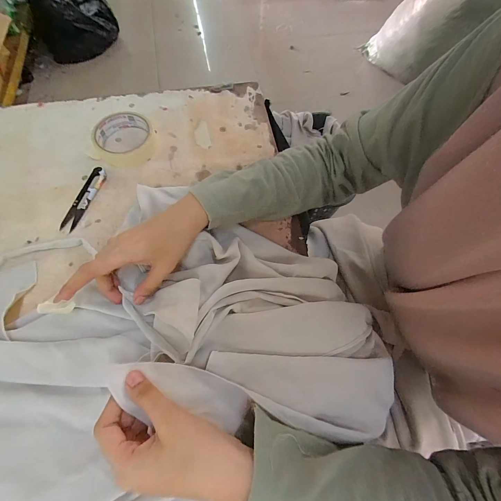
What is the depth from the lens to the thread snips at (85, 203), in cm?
37.6
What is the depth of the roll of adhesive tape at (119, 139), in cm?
40.6
